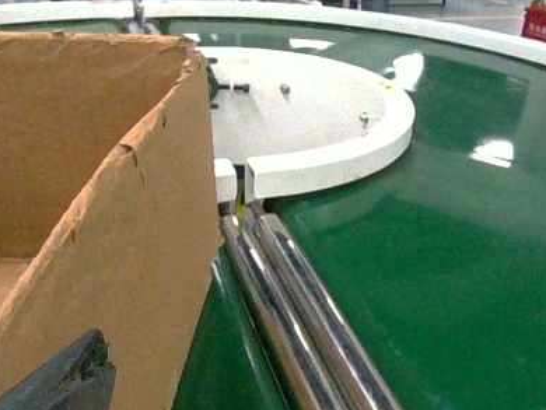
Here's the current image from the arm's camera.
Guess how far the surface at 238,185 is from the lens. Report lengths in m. 0.624 m
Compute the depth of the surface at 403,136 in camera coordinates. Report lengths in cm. 74.5 cm
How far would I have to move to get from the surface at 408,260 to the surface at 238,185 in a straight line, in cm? 20.4 cm
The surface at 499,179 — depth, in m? 0.712 m
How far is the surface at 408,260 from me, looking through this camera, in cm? 53.6 cm
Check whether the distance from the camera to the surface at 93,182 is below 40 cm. yep
